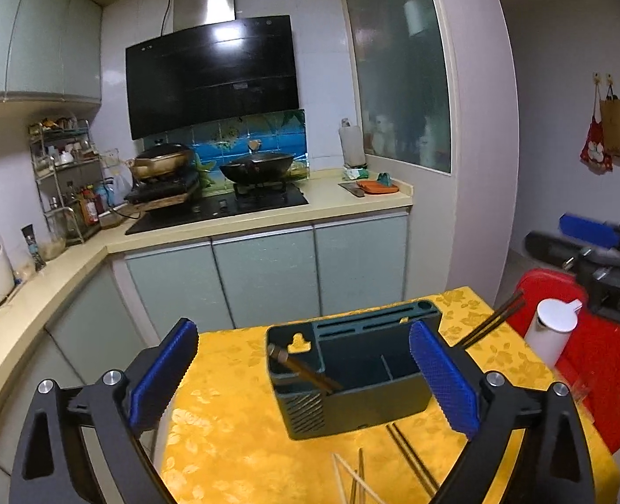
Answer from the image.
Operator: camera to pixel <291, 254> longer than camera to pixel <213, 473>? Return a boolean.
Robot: true
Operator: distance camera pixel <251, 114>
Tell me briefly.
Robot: The camera is 44.5 inches from pixel <251, 114>.
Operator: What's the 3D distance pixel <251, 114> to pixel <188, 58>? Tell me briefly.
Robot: That's roughly 17.2 inches.
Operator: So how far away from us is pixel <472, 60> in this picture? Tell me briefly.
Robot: I'd estimate 21.2 inches.
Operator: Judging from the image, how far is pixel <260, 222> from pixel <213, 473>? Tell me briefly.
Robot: My estimate is 30.1 inches.
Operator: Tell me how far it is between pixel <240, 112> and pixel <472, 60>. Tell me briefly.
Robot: Close to 39.1 inches.
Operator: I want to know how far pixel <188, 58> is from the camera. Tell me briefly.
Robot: Depth: 36.9 inches.
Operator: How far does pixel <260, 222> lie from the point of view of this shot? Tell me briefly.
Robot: It's roughly 35.7 inches from the lens.
